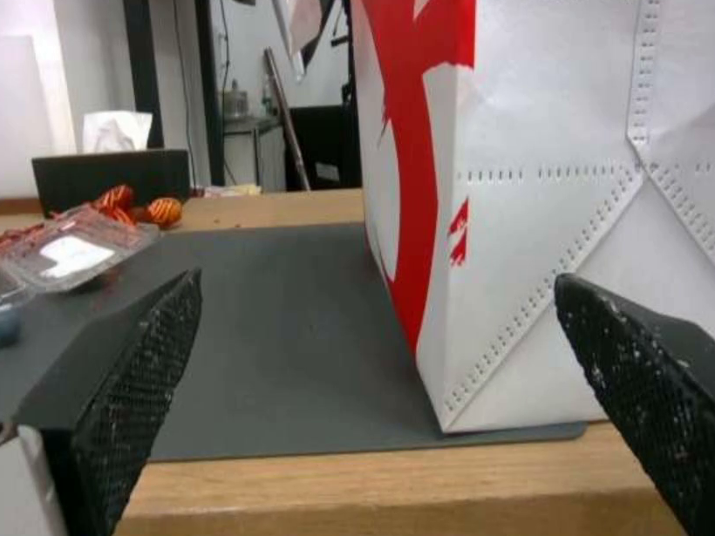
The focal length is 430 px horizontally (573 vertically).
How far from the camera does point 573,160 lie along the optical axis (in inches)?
7.28

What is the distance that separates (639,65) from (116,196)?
21.78 inches

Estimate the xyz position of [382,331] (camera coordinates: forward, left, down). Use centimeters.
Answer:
(31.2, -1.7, 3.5)

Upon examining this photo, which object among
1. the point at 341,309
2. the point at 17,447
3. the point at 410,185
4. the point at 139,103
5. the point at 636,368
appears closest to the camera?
the point at 17,447

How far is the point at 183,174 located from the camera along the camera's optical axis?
75.8cm

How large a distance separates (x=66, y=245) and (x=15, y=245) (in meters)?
0.074

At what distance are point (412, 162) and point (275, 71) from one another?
98.79 inches

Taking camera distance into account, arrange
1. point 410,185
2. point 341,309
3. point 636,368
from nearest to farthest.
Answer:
1. point 636,368
2. point 410,185
3. point 341,309

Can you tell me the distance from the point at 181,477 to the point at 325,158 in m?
2.589

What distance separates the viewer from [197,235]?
55.3 centimetres

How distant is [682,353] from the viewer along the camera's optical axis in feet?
0.283

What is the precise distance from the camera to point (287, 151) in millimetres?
2685

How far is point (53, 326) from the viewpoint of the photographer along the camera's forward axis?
33.8 centimetres

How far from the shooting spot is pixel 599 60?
0.177 meters

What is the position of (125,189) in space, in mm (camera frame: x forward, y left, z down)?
(537, 305, -77)

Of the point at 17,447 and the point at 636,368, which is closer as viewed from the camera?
the point at 17,447

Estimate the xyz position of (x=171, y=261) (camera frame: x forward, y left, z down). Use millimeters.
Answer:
(474, 214, -6)

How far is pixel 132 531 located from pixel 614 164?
239 millimetres

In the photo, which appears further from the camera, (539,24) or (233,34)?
(233,34)

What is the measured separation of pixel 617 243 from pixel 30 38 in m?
0.877

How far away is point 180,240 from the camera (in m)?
0.537

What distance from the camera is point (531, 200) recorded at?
7.34 inches
